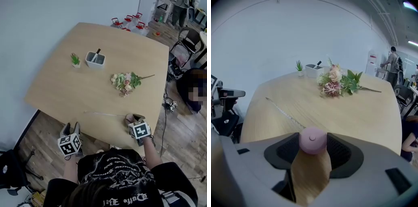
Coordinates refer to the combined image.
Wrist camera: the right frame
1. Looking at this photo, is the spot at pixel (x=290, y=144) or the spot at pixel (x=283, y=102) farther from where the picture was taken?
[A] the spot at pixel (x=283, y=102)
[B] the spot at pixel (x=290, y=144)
[A]
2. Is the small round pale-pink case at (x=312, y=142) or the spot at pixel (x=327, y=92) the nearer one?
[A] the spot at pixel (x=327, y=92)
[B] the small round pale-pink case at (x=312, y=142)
[B]
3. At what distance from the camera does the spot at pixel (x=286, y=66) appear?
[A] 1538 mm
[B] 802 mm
[B]
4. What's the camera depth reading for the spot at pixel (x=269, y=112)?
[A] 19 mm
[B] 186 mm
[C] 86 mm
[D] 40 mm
[B]
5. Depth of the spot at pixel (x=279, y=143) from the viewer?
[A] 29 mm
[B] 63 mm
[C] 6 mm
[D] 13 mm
[B]
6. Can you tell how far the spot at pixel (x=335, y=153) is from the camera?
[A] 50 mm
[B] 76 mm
[B]
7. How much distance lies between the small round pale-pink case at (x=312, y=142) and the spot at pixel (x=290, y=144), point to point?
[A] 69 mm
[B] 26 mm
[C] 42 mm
[C]
